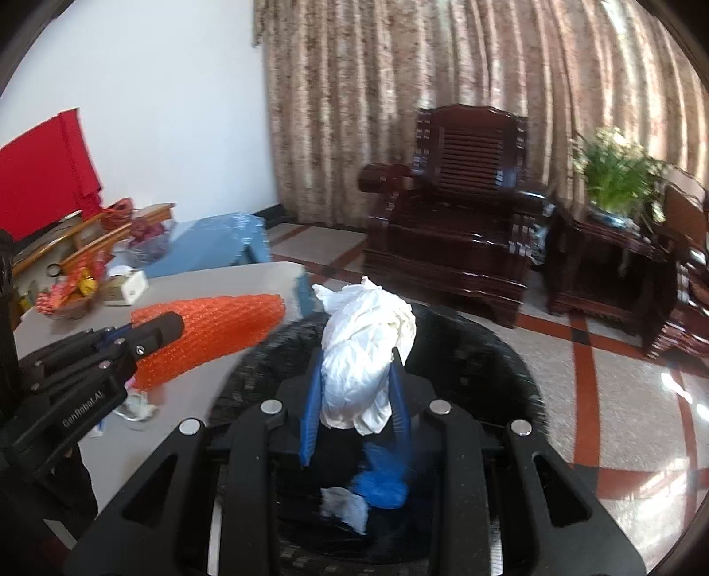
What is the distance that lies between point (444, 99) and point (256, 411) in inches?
78.54

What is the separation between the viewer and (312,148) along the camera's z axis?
6.842ft

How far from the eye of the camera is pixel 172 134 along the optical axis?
4.791ft

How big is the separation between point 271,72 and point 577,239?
9.070 ft

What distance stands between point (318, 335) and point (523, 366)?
0.258 metres

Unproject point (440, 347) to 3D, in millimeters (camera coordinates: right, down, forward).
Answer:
(110, 74, 337)

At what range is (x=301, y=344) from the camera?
1.138 ft

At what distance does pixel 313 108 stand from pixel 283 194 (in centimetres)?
92.6

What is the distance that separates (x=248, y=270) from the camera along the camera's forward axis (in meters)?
0.573

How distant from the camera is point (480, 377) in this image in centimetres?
29.1

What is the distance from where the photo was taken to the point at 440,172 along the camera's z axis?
151.3 cm

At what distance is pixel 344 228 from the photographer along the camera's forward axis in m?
2.285

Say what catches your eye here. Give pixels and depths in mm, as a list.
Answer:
- black woven bin (487, 349): 290 mm
- crumpled white paper wad (367, 346): 109 mm

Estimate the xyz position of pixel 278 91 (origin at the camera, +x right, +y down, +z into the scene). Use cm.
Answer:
(-72.7, -187.0, 198.5)

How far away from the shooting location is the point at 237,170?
7.012 ft

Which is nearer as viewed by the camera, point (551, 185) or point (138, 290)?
point (138, 290)

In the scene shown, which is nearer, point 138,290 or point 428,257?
point 138,290

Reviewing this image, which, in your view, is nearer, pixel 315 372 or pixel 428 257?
pixel 315 372
